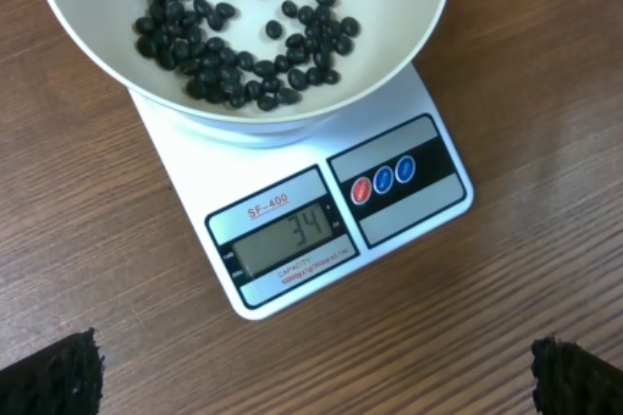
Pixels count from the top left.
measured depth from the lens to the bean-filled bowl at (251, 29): 24.6 centimetres
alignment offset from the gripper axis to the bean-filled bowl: left 4.0 centimetres, then up 4.3 centimetres
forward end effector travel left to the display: 14.9 centimetres
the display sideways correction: left 1.5 centimetres
